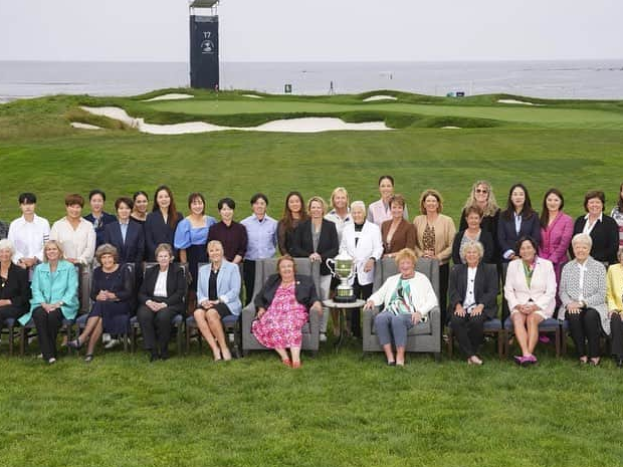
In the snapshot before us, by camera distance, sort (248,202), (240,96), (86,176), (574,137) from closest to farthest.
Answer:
(248,202) < (86,176) < (574,137) < (240,96)

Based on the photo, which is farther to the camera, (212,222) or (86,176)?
(86,176)

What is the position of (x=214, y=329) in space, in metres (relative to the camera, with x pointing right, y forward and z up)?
(-0.95, 8.67, -0.94)

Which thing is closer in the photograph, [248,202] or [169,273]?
[169,273]

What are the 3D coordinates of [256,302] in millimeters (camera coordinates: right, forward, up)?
(-547, 8870, -694)

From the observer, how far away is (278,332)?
8528 millimetres

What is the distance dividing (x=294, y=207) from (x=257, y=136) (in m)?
19.5

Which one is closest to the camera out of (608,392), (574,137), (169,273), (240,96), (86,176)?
(608,392)

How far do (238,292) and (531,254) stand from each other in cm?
293

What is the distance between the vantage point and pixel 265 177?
2121 centimetres

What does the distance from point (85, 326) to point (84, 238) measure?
3.63 ft

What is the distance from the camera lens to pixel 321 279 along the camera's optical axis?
9330 millimetres

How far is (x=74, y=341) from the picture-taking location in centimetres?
888

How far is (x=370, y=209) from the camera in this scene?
32.4 feet

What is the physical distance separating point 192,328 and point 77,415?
2150mm

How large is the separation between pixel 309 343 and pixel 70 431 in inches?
106

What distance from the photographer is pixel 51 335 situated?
8719mm

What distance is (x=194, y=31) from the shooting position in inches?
2326

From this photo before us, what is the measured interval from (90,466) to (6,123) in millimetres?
28306

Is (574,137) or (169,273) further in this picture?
(574,137)

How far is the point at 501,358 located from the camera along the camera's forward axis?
840 centimetres

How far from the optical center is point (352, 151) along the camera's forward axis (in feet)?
80.9

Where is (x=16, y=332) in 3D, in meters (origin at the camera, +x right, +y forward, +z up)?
(-3.03, 9.18, -1.02)
